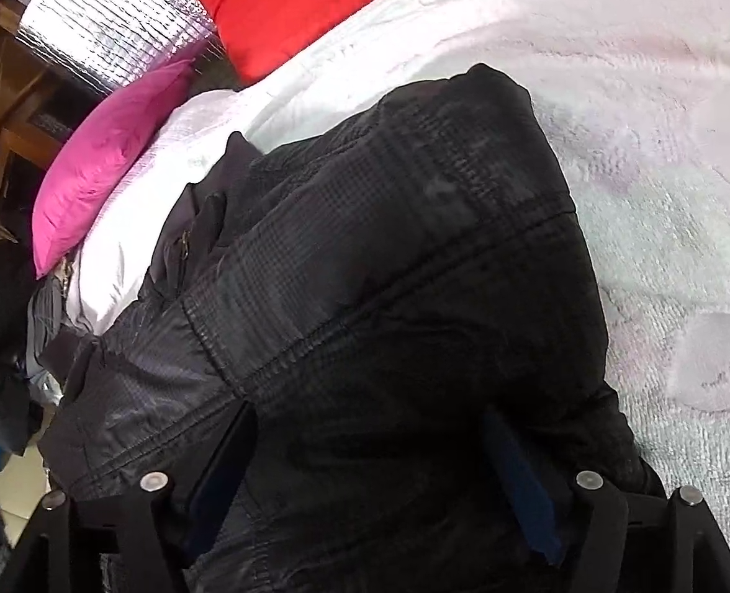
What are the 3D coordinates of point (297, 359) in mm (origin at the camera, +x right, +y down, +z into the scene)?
(-22, 20, 120)

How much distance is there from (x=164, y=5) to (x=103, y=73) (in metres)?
0.245

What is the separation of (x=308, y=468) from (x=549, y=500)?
0.267 feet

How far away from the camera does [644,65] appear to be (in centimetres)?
11.8

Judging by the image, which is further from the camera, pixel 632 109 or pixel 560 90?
pixel 560 90

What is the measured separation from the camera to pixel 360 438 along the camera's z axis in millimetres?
115

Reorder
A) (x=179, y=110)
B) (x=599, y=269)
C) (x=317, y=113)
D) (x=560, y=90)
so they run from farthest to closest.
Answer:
1. (x=179, y=110)
2. (x=317, y=113)
3. (x=560, y=90)
4. (x=599, y=269)

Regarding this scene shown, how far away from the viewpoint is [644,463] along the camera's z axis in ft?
0.256

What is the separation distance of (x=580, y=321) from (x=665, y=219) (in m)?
0.059

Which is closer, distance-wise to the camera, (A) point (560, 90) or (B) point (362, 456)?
(B) point (362, 456)

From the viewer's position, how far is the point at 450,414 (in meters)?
0.107

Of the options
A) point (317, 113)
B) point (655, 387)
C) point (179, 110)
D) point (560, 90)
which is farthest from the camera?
point (179, 110)

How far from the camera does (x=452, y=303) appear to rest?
10.3 cm

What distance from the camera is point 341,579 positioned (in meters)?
0.097

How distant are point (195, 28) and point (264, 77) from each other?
0.362 meters

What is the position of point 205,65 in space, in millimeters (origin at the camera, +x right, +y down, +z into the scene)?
(-368, -535, 707)

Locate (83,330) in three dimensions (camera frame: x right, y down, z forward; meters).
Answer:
(-0.569, 0.069, 0.614)

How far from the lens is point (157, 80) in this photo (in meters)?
0.525

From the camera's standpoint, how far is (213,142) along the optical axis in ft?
1.439

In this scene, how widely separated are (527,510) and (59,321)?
2.678ft

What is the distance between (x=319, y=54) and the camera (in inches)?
14.24

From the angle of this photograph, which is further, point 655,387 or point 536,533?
point 655,387

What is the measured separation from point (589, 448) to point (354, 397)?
7.1cm
